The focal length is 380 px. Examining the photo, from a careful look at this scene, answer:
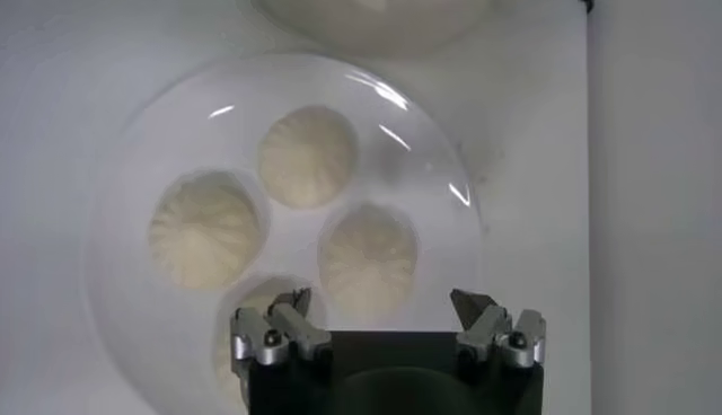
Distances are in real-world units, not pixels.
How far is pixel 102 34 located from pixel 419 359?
364 mm

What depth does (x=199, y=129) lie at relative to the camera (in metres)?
0.309

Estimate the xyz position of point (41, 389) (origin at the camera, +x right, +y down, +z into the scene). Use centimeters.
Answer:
(-24.1, 13.2, 27.6)

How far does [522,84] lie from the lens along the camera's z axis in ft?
1.282

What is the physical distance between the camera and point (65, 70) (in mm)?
307

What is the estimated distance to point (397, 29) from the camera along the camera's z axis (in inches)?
14.50

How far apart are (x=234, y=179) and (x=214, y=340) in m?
0.132

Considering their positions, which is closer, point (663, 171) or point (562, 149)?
point (663, 171)

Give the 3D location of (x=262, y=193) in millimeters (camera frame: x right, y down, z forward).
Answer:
(-89, -16, 323)

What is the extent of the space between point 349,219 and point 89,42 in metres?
0.266

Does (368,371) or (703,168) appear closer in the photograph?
(368,371)

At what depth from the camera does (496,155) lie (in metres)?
0.374

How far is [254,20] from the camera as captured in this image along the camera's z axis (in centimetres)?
34.4

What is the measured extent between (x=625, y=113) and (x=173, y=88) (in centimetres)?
43.3

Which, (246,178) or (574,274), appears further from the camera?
(574,274)

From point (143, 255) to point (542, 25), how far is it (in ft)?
1.484

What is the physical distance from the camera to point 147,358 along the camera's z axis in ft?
0.946

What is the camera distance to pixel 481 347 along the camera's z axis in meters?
0.148

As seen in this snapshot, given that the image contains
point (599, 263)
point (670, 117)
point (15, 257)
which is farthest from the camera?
point (599, 263)

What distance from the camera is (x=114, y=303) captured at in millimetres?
287

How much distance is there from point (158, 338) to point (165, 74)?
0.221 m

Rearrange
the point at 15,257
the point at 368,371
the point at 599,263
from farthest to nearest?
1. the point at 599,263
2. the point at 15,257
3. the point at 368,371

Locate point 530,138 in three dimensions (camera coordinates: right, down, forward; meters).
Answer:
(0.171, -0.076, 0.385)
